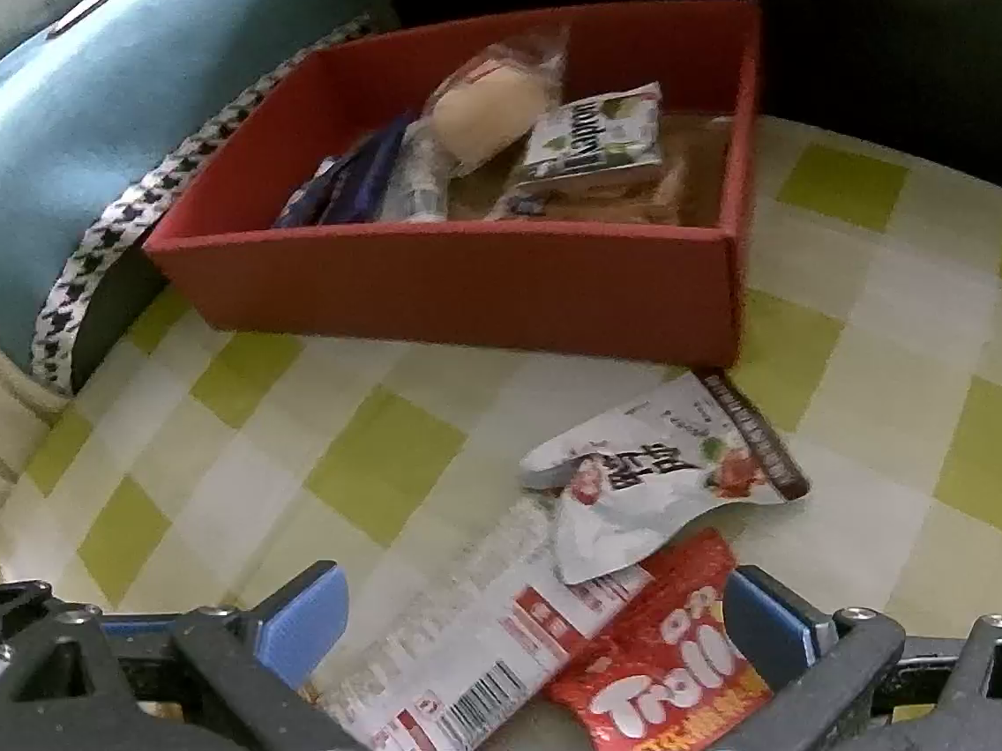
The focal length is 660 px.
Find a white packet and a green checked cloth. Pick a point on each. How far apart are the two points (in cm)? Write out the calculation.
White packet: at (648, 466), depth ≈ 22.1 cm
Green checked cloth: at (1001, 398), depth ≈ 21.0 cm
Difference in the image plane ≈ 14.4 cm
Depth difference = 22.1 - 21.0 = 1.1 cm
Straight-line distance = √(difference in the image plane² + depth difference²) = √(14.4² + 1.1²) = 14.4 cm
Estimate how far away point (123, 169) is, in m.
0.28
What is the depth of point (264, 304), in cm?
29.1
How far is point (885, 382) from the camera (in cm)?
22.7
